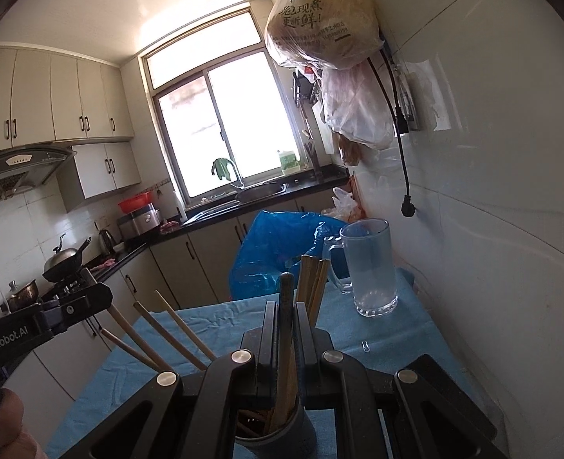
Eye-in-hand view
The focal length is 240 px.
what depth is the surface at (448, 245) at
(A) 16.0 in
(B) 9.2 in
A
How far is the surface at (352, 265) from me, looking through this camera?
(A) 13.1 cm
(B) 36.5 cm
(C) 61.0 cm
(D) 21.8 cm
B
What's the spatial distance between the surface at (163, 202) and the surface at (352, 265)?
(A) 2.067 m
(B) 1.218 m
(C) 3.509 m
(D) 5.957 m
A
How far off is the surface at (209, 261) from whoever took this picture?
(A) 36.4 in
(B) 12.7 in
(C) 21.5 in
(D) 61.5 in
D
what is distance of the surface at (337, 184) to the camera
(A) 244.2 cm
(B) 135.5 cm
B
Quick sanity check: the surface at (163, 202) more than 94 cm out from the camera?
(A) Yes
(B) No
A
